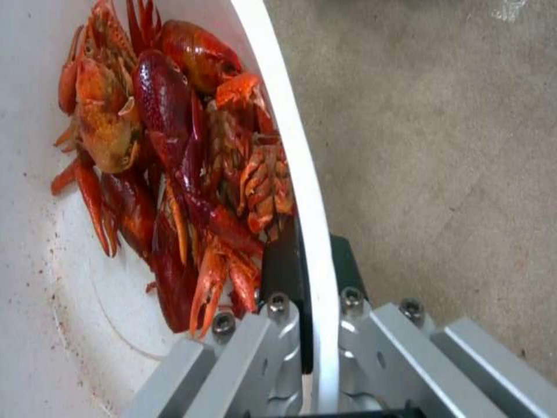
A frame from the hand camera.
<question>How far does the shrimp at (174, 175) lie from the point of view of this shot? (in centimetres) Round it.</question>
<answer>16cm.</answer>
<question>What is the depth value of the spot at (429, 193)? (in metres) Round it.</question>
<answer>0.65m.</answer>
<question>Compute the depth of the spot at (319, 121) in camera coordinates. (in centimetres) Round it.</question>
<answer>70cm.</answer>
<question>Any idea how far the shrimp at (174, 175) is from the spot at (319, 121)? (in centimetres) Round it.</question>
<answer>58cm.</answer>
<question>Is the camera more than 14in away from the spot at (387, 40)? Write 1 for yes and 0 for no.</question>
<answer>1</answer>
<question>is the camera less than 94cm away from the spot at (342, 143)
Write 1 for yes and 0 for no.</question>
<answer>1</answer>
